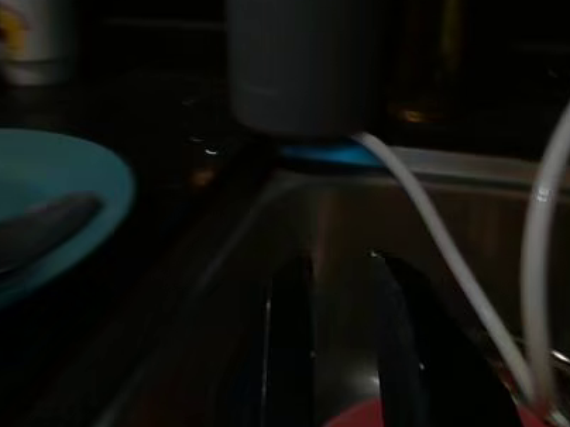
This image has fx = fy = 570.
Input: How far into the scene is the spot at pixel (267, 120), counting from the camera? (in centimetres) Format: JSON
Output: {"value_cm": 39.7}
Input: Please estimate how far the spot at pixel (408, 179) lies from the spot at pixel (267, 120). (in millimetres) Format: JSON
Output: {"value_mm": 107}
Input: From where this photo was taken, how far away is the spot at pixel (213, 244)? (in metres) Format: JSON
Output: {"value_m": 0.311}
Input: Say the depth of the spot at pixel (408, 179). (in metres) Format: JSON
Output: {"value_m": 0.393}
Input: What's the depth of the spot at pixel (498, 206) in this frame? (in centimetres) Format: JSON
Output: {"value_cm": 39.3}
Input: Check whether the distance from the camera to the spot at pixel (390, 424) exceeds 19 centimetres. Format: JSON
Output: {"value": false}
